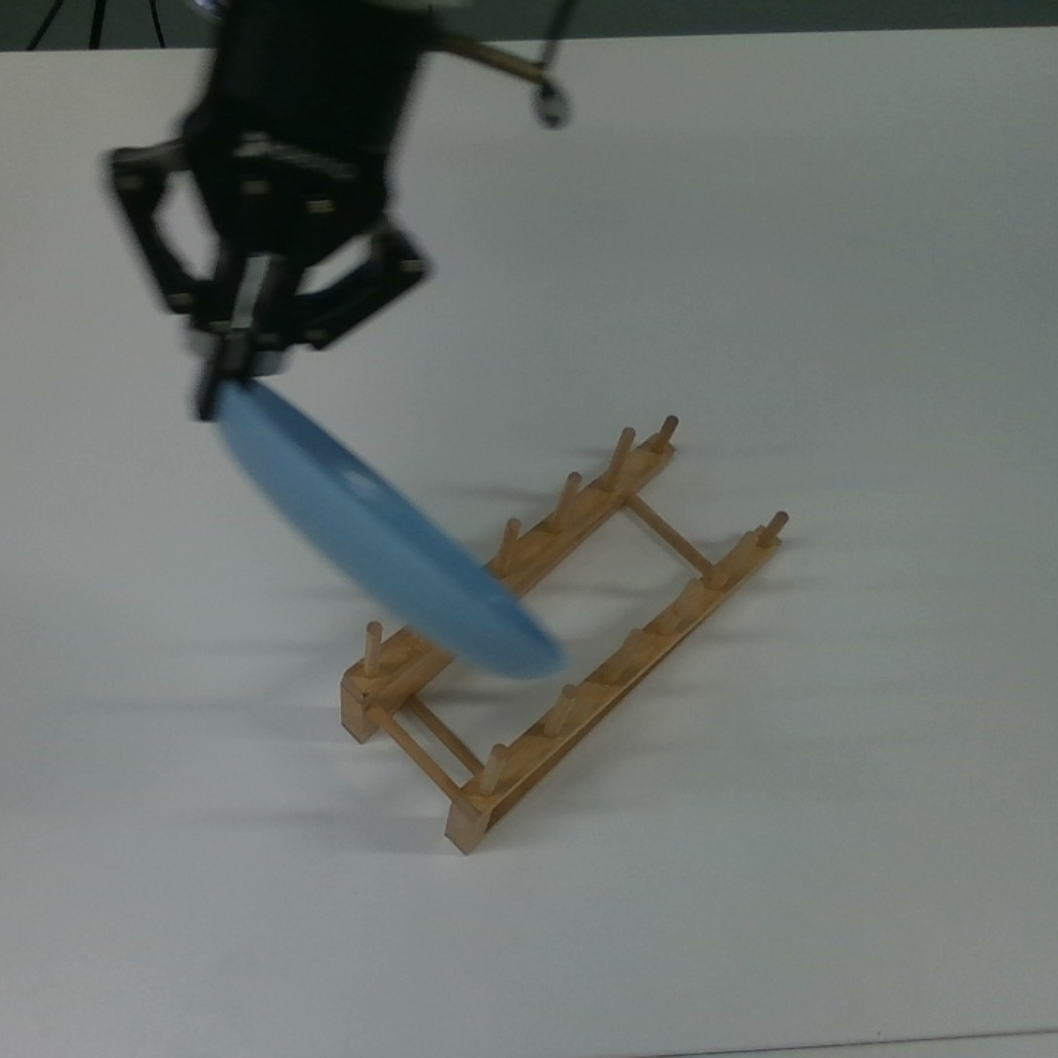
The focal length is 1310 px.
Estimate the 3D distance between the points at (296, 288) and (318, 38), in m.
0.095
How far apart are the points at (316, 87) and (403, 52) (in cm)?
3.3
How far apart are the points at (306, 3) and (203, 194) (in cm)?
8.0
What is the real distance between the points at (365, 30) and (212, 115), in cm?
6.5
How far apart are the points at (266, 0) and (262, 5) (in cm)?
0.3
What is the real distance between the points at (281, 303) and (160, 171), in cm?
6.6
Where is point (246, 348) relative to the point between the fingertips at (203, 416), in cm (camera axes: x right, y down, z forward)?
2.0, -2.5, -2.0
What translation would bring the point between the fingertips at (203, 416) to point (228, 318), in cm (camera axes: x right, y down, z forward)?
1.4, -3.5, -3.2
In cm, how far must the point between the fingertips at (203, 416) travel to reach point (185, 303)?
5.5
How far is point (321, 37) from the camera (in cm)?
43.5
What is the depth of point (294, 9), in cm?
43.2
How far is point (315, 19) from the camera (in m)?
0.432
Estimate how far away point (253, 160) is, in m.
0.475
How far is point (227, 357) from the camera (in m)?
0.522
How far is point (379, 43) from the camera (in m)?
0.439
